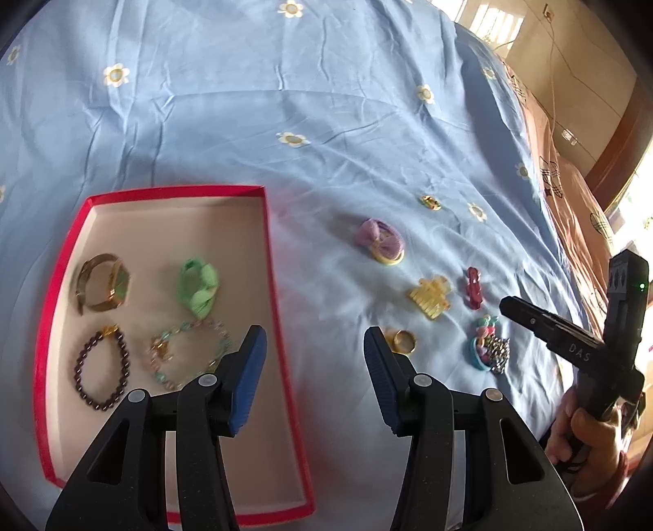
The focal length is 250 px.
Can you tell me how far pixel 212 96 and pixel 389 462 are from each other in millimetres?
501

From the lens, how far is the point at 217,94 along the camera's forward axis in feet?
1.02

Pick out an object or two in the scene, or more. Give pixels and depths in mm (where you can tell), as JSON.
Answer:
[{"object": "green bow", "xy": [198, 291], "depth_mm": 178}, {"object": "brown blanket", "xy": [571, 195]}, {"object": "red-rimmed box", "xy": [245, 265], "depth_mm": 218}, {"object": "dark bead bracelet", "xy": [101, 370]}, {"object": "gold watch", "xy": [104, 288], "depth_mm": 167}, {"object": "pastel bead bracelet", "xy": [189, 354]}]

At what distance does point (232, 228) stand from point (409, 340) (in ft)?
0.66

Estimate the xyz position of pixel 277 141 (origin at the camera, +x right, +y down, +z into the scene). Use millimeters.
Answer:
(-53, -181, 323)

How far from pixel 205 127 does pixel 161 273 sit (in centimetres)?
24.4

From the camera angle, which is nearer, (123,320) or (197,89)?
(123,320)

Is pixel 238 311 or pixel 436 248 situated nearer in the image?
pixel 238 311

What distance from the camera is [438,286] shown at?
0.23m

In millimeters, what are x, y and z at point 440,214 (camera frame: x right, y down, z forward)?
(176, -76, 316)

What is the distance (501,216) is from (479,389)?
42.7 centimetres

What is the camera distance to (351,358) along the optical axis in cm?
19.3

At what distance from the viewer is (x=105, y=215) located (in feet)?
0.67

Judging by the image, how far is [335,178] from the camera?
0.31 m

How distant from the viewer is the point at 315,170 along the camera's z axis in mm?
305

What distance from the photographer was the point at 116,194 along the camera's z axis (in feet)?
0.65

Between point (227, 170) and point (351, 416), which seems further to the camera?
point (227, 170)

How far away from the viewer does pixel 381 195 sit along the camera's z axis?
0.31m
